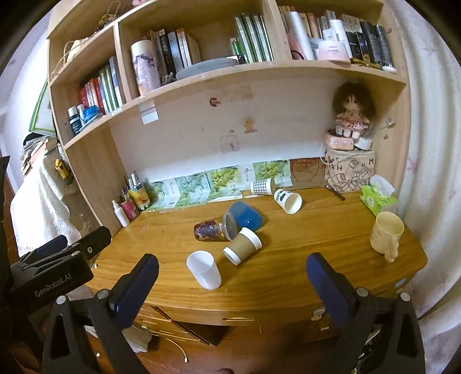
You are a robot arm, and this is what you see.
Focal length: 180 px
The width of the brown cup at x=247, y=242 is 5.8 cm.
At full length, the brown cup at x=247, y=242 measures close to 9.0 cm.
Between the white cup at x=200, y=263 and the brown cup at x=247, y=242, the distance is 12.5 cm.
